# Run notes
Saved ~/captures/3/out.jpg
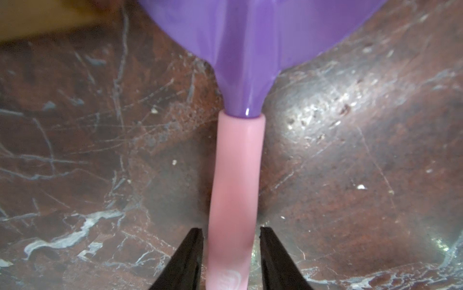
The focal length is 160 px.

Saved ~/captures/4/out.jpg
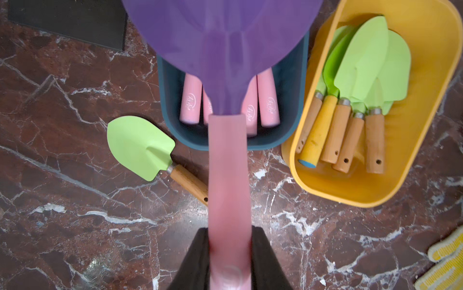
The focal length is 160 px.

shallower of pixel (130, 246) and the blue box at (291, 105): the blue box at (291, 105)
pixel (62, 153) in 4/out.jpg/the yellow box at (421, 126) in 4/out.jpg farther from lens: pixel (62, 153) in 4/out.jpg
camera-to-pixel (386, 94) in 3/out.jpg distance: 0.062 meters
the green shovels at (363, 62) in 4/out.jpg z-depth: 0.231 meters
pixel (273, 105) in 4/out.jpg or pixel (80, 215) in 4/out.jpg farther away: pixel (80, 215) in 4/out.jpg
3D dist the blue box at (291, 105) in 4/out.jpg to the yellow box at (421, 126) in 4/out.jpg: 0.173 meters
